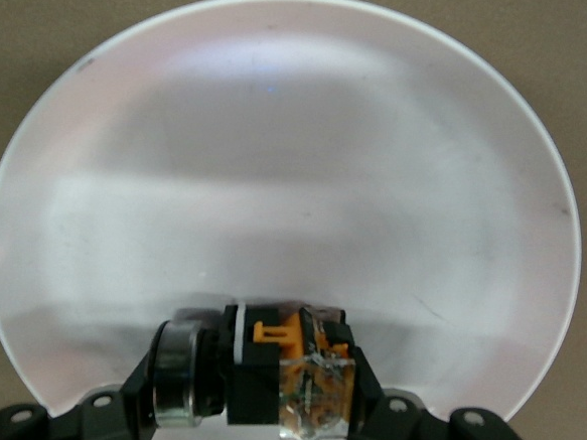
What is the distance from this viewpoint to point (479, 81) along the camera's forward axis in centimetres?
10.2

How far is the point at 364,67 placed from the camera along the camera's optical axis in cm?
10.8

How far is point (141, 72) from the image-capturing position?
0.348ft

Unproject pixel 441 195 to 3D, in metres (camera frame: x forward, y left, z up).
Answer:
(0.125, -0.047, 0.008)

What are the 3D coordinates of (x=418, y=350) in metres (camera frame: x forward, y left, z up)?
(0.147, -0.047, -0.050)

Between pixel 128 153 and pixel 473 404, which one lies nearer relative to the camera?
pixel 128 153

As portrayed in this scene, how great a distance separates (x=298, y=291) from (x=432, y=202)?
5.4cm

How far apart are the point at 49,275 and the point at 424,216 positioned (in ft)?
0.417

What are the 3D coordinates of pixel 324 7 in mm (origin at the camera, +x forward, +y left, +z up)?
(95, -8, 52)

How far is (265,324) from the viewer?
0.129 m

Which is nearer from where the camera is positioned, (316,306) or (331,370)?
(331,370)

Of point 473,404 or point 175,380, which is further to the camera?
point 473,404

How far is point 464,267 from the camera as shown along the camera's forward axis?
0.440 feet

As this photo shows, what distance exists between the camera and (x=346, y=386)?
12.0 centimetres

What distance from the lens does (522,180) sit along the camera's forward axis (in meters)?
0.114

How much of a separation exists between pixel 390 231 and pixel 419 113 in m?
0.039

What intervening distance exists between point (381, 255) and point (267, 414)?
0.206 feet

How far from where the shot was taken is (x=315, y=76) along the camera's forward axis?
0.110m

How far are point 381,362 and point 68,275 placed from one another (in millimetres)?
117

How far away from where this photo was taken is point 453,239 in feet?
0.430

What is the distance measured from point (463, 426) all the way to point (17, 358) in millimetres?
142
